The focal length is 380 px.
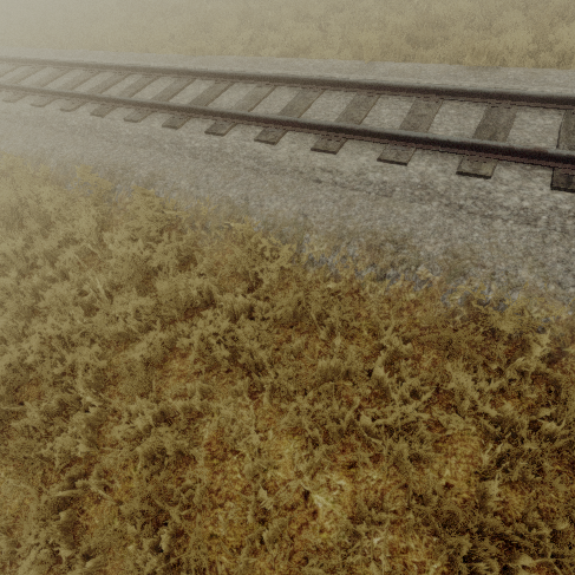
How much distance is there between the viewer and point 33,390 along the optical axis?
15.0 ft

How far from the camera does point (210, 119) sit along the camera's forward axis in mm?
7253

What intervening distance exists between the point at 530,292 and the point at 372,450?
7.85 feet

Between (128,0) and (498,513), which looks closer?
(498,513)

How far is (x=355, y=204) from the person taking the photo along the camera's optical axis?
17.7 feet

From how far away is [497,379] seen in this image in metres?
3.98

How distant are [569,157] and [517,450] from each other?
12.3 ft

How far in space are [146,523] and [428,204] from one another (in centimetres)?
490

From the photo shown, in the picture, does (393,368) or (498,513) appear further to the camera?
(393,368)

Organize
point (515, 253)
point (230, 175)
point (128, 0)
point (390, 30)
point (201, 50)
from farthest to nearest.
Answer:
point (128, 0) > point (201, 50) > point (390, 30) > point (230, 175) > point (515, 253)

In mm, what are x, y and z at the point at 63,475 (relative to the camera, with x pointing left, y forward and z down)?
(2431, 3876, 2030)

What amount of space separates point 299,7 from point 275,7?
6.15 ft

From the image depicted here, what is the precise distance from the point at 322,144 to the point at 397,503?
4.99 m

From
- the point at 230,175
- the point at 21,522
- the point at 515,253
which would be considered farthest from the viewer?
the point at 230,175

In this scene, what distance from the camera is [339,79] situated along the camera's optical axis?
7.15 m

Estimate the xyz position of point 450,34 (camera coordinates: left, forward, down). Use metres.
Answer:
(-3.69, 9.06, -5.80)

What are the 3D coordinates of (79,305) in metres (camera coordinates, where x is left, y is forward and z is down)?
(3.01, 5.21, 0.26)

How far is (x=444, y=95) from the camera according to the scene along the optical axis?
659cm

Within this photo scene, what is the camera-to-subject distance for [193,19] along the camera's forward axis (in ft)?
41.3

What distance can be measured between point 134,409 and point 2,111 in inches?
375

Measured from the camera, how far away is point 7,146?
8.09 m

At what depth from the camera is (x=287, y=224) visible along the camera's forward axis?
17.6ft

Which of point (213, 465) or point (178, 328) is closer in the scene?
point (213, 465)
